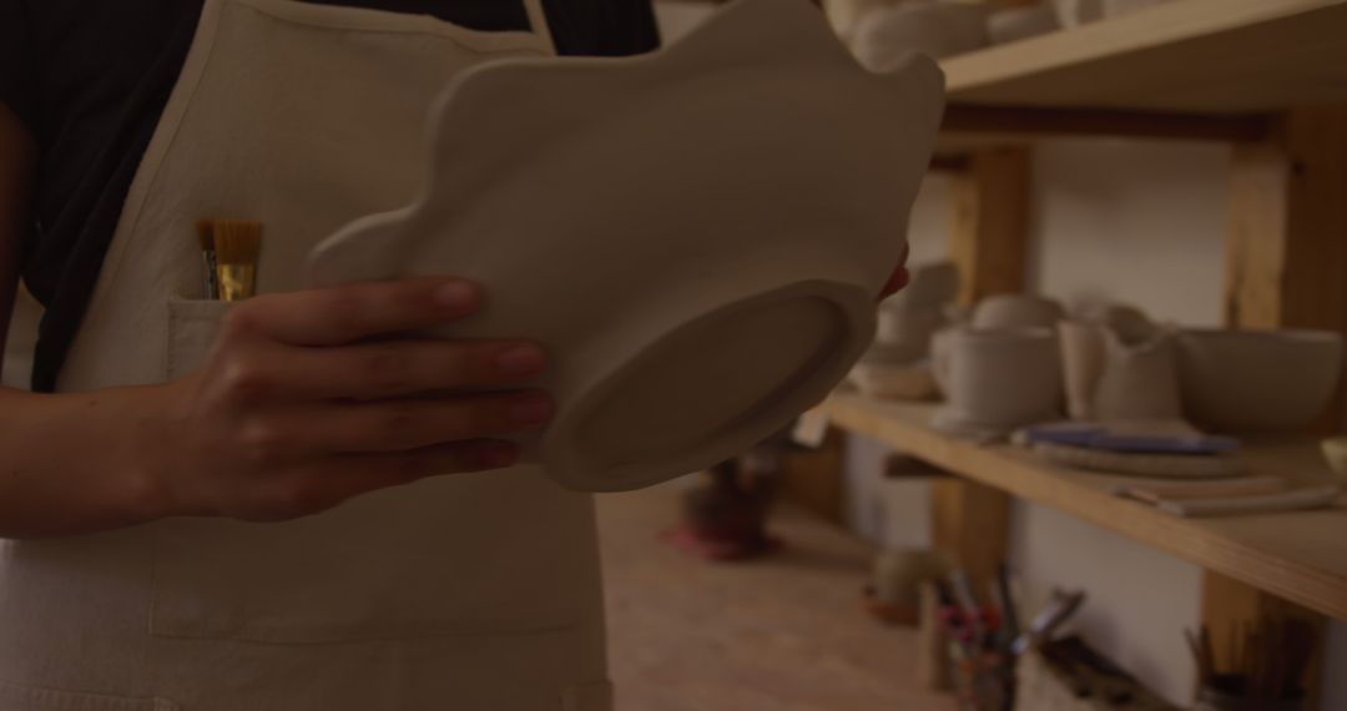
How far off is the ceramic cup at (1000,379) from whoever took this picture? 1417 millimetres
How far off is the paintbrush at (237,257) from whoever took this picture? 990 millimetres
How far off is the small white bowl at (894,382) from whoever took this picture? 1650 millimetres
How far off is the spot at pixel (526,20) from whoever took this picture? 1100 millimetres
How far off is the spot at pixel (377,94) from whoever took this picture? 1054 millimetres
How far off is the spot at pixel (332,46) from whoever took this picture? 1047 millimetres
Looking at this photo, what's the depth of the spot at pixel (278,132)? 1027 millimetres
